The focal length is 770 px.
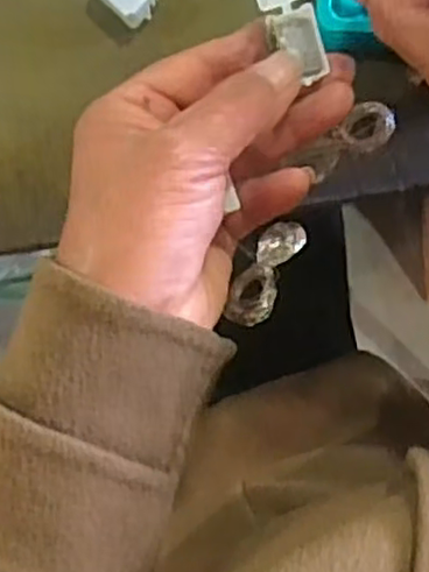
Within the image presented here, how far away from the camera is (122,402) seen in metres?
0.258

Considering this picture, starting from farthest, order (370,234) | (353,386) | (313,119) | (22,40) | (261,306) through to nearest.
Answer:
(370,234), (353,386), (22,40), (261,306), (313,119)

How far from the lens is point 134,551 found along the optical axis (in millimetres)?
266

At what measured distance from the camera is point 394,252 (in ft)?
3.375

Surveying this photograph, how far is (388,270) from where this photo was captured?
103.4 cm

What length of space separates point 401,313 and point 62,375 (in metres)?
0.841

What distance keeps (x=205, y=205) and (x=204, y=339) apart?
0.152ft

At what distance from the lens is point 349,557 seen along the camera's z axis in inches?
8.67

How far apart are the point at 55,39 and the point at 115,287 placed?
0.150 m

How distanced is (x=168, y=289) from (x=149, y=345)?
0.065 feet

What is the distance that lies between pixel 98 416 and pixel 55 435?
0.015 m

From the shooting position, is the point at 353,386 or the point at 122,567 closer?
the point at 122,567

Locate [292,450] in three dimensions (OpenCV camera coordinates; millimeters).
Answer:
(46, 99, 452)

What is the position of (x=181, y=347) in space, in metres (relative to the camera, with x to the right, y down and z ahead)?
(-0.011, 0.021, 0.263)

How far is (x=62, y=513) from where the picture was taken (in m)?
0.249

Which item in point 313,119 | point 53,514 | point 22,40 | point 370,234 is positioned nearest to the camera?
point 53,514

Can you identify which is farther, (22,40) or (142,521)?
(22,40)

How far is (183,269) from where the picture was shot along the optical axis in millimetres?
260

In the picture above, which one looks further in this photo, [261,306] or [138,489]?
[261,306]

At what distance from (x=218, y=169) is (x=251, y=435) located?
24.8 centimetres

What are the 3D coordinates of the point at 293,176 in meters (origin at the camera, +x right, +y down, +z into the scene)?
(0.028, -0.038, 0.274)

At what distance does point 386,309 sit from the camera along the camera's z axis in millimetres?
1039

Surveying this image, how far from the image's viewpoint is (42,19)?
354mm
